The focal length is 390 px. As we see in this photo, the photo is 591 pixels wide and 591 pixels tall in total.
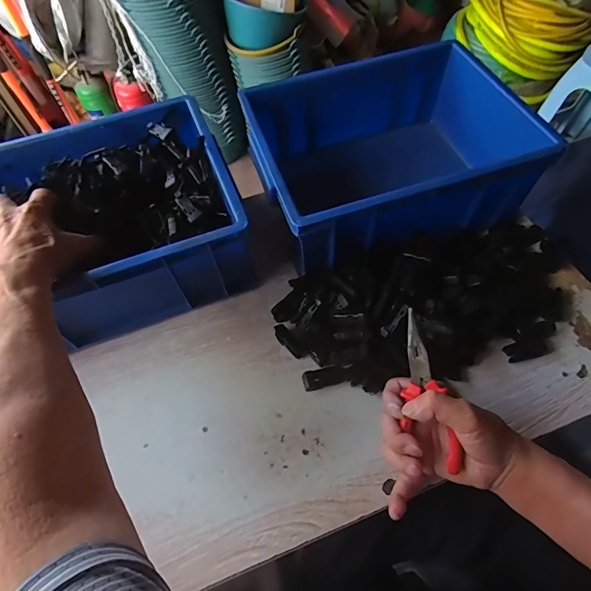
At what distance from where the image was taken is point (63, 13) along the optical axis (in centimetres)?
130.0

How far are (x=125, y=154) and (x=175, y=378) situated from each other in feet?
0.99

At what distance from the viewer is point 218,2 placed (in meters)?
1.25

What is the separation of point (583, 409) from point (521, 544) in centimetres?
20.0

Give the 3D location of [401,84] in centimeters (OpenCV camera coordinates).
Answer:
(16.6, -33.1, 61.1)

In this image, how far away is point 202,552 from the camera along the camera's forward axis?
0.37m

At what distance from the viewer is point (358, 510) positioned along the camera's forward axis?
0.38 metres

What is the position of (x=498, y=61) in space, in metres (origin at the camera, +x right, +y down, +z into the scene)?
(0.837, -0.967, 1.608)

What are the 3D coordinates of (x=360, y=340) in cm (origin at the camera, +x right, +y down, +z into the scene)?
(7.4, 5.1, 44.1)

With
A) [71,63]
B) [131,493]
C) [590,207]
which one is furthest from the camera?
[71,63]

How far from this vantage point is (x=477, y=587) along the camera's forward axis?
492 mm

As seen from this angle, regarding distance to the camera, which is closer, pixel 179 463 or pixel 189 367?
pixel 179 463

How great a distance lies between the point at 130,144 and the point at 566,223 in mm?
858

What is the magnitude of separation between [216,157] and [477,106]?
1.234 ft

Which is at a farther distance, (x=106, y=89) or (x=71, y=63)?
(x=106, y=89)

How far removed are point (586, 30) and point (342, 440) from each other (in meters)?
1.81

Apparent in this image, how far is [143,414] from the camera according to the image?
0.45m

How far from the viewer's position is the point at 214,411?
0.44m

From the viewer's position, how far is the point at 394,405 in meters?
0.37

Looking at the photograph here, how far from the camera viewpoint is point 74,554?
7.83 inches

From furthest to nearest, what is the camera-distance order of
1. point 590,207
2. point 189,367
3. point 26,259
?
point 590,207 → point 189,367 → point 26,259

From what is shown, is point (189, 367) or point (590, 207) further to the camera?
point (590, 207)

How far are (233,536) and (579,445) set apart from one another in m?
0.54
